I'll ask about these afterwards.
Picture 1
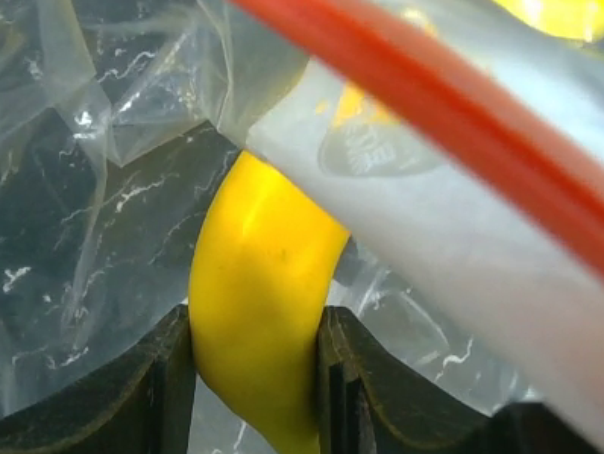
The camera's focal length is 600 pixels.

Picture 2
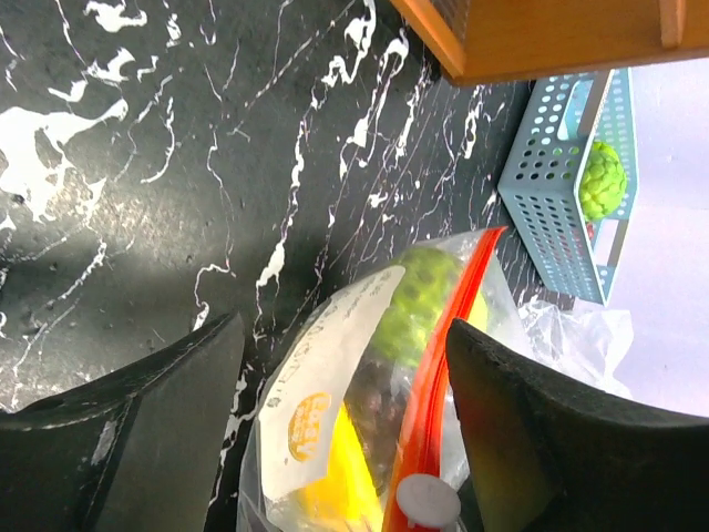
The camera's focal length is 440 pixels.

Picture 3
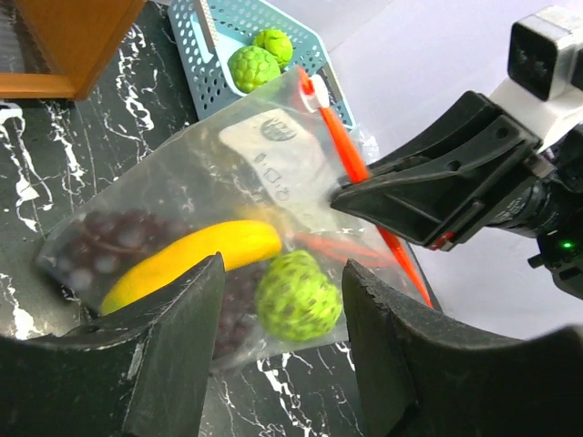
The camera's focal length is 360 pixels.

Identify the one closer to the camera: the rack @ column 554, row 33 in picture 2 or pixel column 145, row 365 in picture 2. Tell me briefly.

It's pixel column 145, row 365 in picture 2.

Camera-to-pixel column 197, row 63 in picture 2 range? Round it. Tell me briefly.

20 centimetres or so.

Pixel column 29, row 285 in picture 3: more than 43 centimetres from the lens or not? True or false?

False

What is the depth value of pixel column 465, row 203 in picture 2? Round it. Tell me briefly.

I'd estimate 42 centimetres.

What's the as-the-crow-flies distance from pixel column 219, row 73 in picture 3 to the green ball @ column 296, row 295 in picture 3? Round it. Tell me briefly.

Around 29 centimetres.

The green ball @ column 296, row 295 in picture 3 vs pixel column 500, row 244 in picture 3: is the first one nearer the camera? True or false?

True

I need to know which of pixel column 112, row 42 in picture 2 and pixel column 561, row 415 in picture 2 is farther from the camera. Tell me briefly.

Looks like pixel column 112, row 42 in picture 2.

